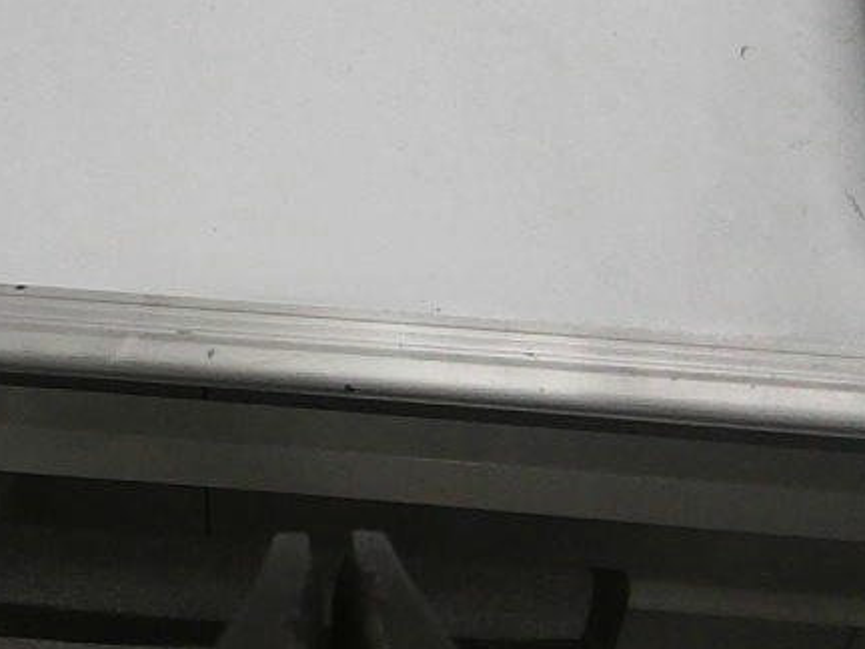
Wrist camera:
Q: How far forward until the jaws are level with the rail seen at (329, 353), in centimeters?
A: 12.2
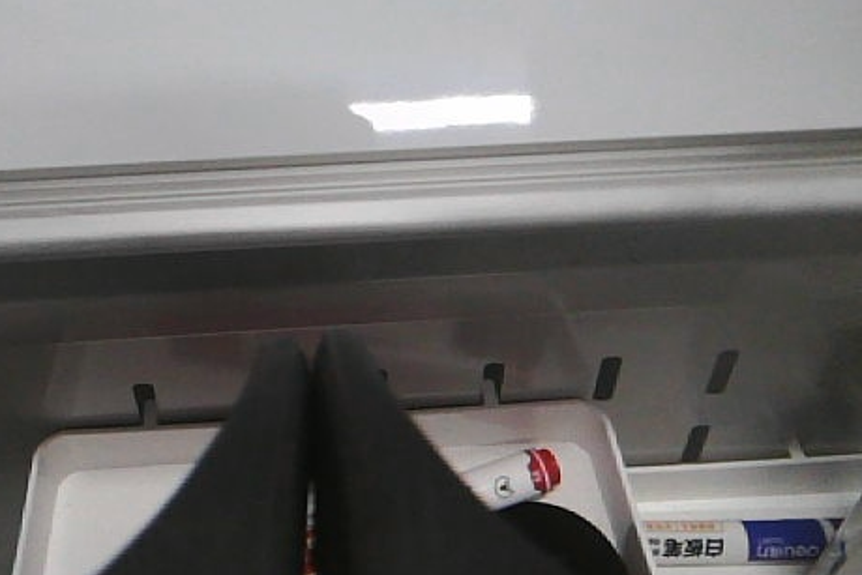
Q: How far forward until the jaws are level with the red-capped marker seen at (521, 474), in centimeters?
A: 15.6
